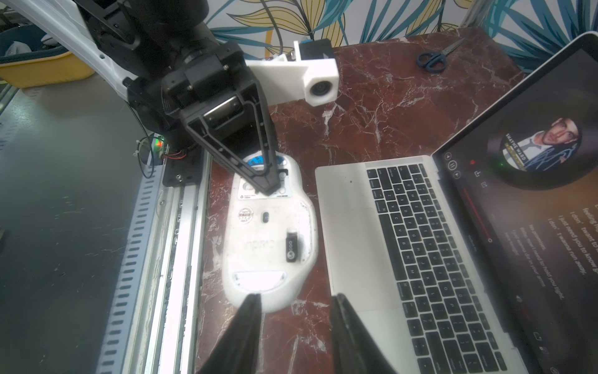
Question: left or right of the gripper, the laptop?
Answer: right

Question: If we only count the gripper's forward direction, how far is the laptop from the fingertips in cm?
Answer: around 19.5 centimeters

